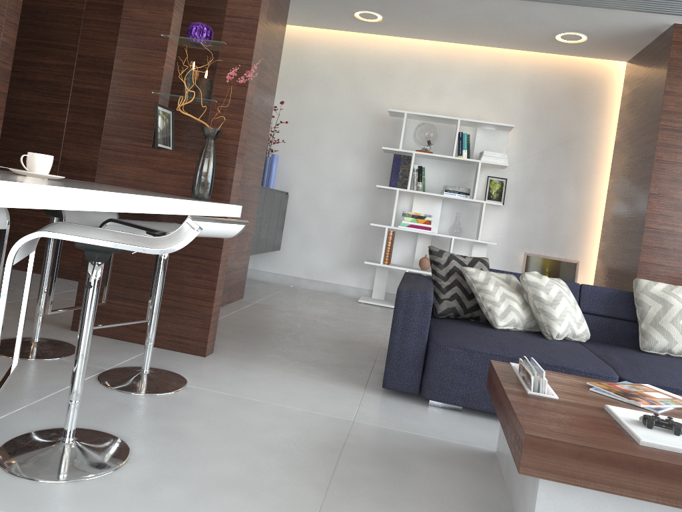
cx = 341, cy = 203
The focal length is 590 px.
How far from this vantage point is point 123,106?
2.99 metres

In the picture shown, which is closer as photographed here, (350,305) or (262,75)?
(262,75)

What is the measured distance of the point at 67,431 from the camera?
5.50 ft

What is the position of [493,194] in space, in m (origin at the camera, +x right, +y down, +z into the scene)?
(1.44, -0.09, 5.57)

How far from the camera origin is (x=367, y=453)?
2.03m

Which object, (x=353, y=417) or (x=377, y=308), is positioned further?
(x=377, y=308)

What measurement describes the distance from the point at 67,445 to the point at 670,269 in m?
4.10

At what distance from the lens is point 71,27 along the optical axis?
14.5ft

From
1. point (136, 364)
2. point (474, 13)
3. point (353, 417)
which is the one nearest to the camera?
point (353, 417)

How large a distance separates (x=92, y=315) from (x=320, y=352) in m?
1.84

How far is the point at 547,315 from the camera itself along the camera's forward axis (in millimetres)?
3075

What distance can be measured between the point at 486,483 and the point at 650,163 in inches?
129

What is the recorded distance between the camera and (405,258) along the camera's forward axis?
224 inches

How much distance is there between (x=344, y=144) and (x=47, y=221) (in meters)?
2.74

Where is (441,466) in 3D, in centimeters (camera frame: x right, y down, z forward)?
(35, 90, 202)

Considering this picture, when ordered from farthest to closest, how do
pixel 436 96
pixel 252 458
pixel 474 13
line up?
pixel 436 96 > pixel 474 13 > pixel 252 458

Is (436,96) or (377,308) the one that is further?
(436,96)

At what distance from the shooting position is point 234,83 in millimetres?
2912

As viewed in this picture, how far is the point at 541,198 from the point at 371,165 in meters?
1.63

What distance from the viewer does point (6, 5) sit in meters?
3.11

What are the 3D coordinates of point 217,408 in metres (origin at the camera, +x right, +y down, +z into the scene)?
(-0.47, 0.78, 2.23)

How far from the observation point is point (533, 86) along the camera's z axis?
5.58 m

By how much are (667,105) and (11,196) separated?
4.38 meters
